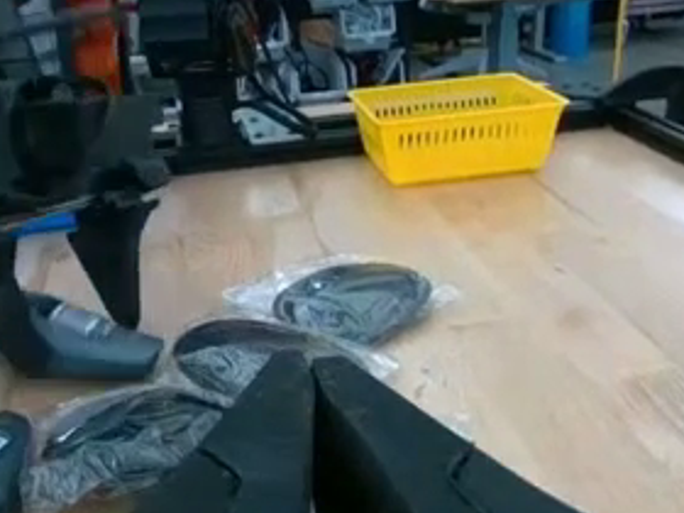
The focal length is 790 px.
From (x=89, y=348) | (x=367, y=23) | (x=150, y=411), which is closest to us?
(x=150, y=411)

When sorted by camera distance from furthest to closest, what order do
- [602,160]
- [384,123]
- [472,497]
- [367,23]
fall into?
1. [367,23]
2. [602,160]
3. [384,123]
4. [472,497]

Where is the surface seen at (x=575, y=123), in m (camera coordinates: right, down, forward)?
(0.211, -0.123, 0.774)

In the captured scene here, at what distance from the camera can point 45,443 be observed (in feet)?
1.039

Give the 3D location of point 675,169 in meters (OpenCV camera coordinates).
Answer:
(0.256, -0.068, 0.664)

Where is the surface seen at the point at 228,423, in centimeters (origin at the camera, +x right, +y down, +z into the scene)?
(-1.2, 1.7, 8.2)

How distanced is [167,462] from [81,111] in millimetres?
178

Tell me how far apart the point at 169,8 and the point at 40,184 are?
0.292m

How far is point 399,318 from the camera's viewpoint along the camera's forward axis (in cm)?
44.5

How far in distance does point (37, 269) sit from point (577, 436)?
36.2 centimetres

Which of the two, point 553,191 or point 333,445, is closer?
point 333,445

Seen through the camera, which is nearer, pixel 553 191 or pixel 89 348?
pixel 89 348

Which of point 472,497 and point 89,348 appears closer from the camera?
point 472,497

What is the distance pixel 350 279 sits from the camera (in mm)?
475

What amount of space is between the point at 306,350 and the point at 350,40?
193.2 cm

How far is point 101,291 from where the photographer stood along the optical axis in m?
0.443

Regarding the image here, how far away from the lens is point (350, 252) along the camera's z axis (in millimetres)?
542

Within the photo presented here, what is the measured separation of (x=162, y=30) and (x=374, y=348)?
0.349 m

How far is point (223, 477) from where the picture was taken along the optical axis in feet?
0.227

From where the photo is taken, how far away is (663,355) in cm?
42.2

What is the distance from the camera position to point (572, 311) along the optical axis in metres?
0.463

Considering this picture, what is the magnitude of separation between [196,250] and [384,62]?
72.31 inches

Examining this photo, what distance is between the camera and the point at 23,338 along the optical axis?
37.6 centimetres
